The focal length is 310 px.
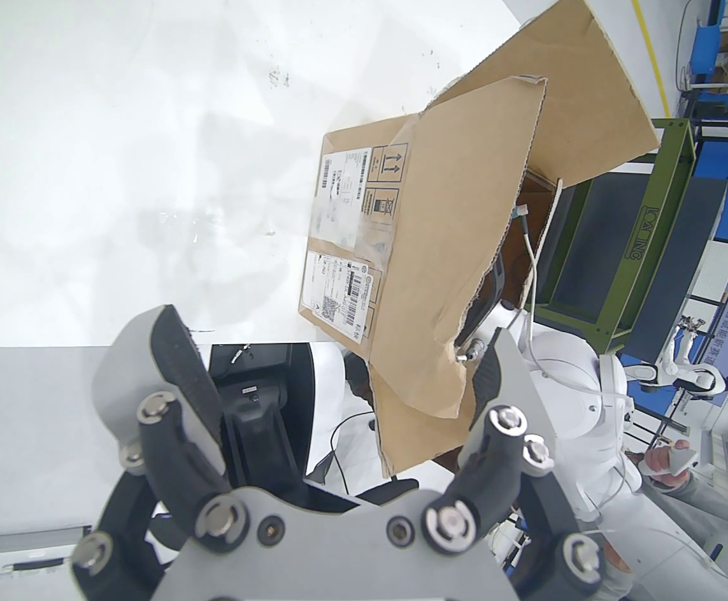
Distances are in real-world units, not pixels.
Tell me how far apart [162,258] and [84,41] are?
19.3cm

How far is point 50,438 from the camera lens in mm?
731

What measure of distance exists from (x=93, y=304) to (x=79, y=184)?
4.48 inches

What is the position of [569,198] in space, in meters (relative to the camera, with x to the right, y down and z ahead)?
(0.861, -0.426, 1.326)

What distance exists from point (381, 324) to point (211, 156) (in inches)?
9.77

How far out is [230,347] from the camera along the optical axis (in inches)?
30.51

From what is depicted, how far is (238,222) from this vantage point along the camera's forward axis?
34.5cm

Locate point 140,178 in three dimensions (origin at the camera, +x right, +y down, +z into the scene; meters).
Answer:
(-0.214, -0.118, 0.273)

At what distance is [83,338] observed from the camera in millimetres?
276

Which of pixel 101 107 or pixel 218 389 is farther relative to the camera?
pixel 218 389

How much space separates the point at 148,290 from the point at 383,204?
26.1 cm

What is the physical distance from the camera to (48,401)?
0.713 m

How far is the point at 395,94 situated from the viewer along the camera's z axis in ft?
1.409

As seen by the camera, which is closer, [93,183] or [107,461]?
[93,183]

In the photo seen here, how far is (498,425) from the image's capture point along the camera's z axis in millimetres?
84

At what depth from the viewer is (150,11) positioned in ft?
0.795

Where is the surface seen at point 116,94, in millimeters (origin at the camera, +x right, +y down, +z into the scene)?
(-217, -183, 244)

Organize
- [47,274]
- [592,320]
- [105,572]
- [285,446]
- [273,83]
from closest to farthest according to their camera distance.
[105,572], [47,274], [273,83], [285,446], [592,320]

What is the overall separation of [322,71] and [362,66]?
0.200 feet

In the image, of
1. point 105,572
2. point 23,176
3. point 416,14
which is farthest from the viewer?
point 416,14

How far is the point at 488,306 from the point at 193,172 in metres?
0.330

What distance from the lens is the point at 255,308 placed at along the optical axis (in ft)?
1.287
